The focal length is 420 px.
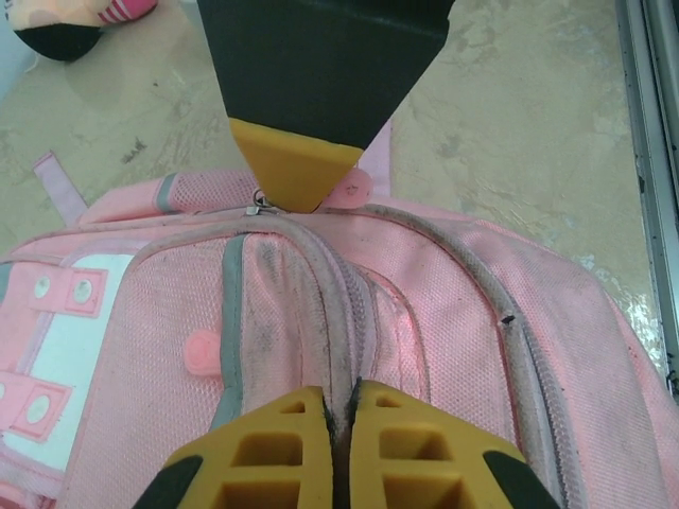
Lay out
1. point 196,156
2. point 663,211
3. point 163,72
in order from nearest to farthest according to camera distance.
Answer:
point 663,211
point 196,156
point 163,72

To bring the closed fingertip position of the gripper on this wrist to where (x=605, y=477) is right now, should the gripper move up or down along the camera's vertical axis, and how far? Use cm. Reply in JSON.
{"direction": "down", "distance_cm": 2.5}

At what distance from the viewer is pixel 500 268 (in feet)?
0.44

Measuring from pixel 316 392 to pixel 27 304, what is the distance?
0.21 meters

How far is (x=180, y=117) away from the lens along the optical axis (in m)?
0.42

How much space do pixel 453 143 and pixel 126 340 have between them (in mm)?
267

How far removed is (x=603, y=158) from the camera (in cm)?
28.4

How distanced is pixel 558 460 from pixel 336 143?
0.10 meters

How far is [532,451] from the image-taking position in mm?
99

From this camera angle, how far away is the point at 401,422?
2.86 inches

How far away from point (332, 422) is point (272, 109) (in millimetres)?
74

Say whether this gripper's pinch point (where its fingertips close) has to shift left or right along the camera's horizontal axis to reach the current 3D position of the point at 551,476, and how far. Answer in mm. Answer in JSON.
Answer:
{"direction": "right", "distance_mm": 50}

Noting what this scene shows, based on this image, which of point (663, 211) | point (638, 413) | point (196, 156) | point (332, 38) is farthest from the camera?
point (196, 156)

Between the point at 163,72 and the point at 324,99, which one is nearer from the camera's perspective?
the point at 324,99

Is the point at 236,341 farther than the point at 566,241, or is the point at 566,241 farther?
the point at 566,241

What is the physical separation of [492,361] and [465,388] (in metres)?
0.01

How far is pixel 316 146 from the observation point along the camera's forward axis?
10.8 cm

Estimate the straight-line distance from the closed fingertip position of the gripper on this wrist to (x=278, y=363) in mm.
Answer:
29

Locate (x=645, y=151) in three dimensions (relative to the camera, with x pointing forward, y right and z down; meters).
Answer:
(0.280, 0.213, -0.069)

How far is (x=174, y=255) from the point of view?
0.15 m

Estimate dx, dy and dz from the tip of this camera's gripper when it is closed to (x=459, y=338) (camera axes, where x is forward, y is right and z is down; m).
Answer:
(0.022, 0.034, -0.010)

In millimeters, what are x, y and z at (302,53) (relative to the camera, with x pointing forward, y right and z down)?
(93, -7, -45)

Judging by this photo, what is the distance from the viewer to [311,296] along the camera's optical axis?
10.8 centimetres

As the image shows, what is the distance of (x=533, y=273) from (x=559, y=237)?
15.4 cm

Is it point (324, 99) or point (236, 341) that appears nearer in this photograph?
point (324, 99)

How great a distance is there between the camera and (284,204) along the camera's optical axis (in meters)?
0.14

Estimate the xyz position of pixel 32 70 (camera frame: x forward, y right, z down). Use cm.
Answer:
(55.6, -41.2, -24.7)
